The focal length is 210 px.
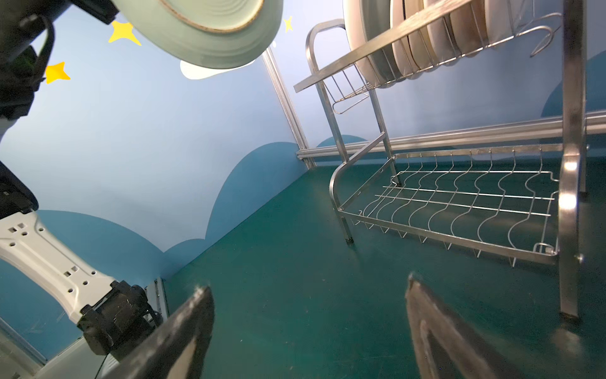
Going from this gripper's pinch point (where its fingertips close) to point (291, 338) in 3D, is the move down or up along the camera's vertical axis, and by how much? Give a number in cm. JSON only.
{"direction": "down", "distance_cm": 18.8}

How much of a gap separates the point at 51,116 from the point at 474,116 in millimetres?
1048

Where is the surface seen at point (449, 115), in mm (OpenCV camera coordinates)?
(363, -146, 530)

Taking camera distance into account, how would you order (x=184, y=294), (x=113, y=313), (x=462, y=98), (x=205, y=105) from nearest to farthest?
1. (x=113, y=313)
2. (x=462, y=98)
3. (x=184, y=294)
4. (x=205, y=105)

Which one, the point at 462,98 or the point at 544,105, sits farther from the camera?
the point at 462,98

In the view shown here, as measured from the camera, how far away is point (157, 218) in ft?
2.269

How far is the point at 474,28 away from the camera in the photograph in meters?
0.205

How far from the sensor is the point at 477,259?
324mm

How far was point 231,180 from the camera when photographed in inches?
32.83

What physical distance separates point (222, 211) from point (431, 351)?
819mm

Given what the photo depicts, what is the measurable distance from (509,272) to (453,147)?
12.75 inches

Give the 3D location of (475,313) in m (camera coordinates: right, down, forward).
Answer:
(0.216, 0.159, 0.268)

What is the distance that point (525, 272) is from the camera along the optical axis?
0.284 meters

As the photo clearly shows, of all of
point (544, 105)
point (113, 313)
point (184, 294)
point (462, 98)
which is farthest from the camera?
point (184, 294)

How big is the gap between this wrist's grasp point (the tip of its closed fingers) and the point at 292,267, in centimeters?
41.4

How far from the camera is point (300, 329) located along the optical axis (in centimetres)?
34.7

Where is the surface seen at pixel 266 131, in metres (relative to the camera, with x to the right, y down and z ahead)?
(-0.160, -0.191, 0.921)

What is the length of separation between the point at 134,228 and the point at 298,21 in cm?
81.9

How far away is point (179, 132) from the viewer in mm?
724

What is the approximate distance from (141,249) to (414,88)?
0.919 metres

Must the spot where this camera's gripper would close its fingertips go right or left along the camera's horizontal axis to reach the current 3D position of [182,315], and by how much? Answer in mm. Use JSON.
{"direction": "left", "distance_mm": 44}

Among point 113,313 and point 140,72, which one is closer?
point 113,313

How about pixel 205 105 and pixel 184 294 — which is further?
pixel 205 105

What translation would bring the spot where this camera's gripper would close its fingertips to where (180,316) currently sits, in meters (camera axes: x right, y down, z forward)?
(-0.045, -0.005, -0.020)

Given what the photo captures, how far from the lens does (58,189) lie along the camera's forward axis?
559 millimetres

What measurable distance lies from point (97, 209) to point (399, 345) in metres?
0.796

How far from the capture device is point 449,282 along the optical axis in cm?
31.3
